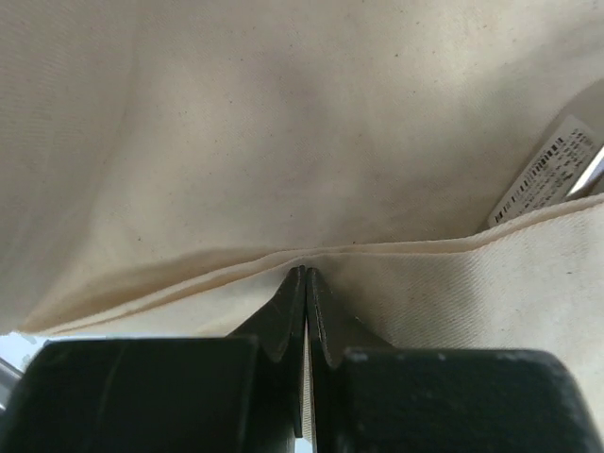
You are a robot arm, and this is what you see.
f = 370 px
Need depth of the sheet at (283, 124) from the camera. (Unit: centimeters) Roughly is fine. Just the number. 13
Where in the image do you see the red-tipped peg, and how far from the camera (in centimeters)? Not in the image
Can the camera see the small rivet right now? No
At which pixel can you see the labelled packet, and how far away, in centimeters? (545, 170), 11 cm
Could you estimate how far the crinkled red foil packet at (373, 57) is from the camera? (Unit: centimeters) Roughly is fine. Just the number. No crinkled red foil packet visible
